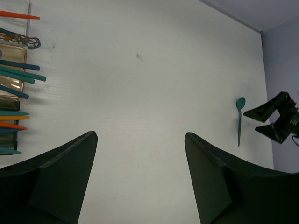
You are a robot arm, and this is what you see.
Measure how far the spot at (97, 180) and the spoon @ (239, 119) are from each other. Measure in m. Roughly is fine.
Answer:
roughly 0.52 meters
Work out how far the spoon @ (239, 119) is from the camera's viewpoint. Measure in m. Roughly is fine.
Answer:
roughly 0.64 meters
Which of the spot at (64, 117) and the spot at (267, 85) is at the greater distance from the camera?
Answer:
the spot at (267, 85)
